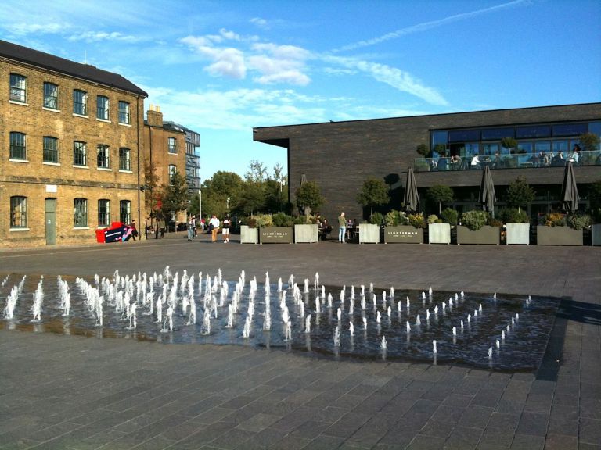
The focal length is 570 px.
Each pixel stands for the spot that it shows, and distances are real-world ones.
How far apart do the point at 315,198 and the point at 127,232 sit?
13.5m

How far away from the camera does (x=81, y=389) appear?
5473 mm

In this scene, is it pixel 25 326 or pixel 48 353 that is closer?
pixel 48 353

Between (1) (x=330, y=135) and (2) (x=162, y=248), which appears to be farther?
(1) (x=330, y=135)

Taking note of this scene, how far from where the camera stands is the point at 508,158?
35531 millimetres

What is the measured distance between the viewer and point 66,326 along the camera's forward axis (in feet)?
29.2

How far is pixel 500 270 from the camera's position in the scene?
1648 centimetres

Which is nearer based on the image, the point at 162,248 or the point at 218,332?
the point at 218,332

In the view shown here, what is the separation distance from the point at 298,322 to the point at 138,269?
10731 millimetres

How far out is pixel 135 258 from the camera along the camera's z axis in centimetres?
2353

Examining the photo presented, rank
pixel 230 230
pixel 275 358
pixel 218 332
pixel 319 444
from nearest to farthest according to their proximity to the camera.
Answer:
1. pixel 319 444
2. pixel 275 358
3. pixel 218 332
4. pixel 230 230

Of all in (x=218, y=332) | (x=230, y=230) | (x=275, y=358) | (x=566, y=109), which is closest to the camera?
(x=275, y=358)

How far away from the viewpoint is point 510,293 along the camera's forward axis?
11.9m

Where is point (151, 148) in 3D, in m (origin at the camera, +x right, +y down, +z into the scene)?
(-15.96, -8.25, 61.41)

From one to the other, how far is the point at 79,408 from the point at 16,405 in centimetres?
61

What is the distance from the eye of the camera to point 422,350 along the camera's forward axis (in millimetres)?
7062

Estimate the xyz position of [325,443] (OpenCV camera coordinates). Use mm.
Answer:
(177, 1571, 4121)

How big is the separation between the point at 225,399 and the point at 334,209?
3776cm

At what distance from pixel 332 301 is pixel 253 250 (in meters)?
16.2

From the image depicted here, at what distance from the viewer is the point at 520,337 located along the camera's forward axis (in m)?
7.73

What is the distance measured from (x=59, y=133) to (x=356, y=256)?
22.7m

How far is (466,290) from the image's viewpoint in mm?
12492

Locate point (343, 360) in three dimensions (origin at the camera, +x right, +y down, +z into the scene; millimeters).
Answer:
(497, 1555, 6570)
